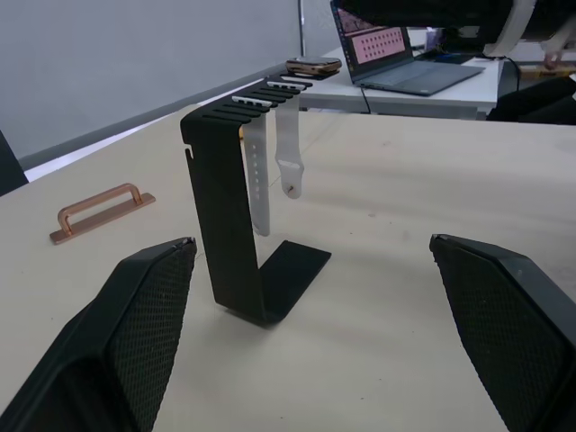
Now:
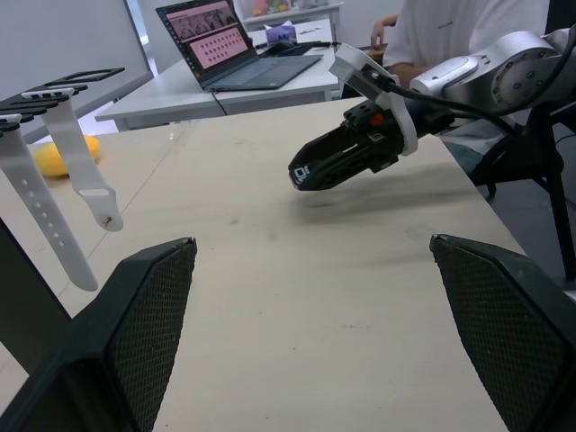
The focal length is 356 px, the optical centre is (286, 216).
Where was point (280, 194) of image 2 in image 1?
[418, 200]
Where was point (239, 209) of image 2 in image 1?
[378, 205]
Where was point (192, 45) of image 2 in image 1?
[353, 39]
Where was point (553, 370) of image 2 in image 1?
on the gripper
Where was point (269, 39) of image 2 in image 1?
[428, 41]
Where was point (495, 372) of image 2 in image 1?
on the gripper
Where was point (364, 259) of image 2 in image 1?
hidden
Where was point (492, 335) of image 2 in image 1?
on the gripper
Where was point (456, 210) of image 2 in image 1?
out of view
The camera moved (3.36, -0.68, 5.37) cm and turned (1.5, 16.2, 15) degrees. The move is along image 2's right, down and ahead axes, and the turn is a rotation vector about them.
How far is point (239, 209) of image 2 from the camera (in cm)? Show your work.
Same point in image 1: (378, 205)
Lens distortion: small
With the camera's turn undone = (378, 205) rotated by (-1.5, -16.2, -15) degrees = (272, 205)
Shift in x = 272 - 239 = 33 px
Pixels from centre = 272 - 286 = -14 px
Depth = (focal length * move right - pixels from centre * move ahead) / shift = (356 * 3.36 - (-14) * 5.37) / 33 = (1196.16 - (-75.18)) / 33 = 1271.34 / 33 = 38.5 cm
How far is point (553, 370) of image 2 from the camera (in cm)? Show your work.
Same point in image 1: it moves with the camera, so can't triangulate
Depth by eye ~ 5.9 cm
